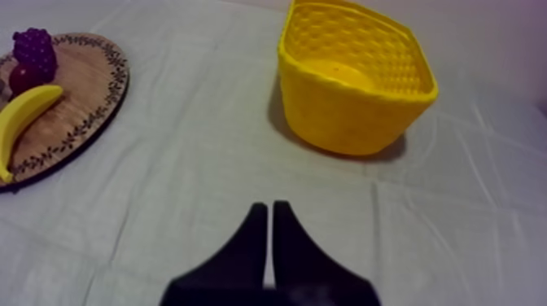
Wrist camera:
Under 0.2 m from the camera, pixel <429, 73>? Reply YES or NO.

NO

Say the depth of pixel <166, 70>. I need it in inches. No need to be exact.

16

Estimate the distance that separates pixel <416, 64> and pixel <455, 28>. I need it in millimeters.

315

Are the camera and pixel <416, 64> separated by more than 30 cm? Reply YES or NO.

YES

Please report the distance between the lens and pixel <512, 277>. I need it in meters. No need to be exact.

0.29

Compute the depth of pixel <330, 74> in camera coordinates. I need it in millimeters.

462

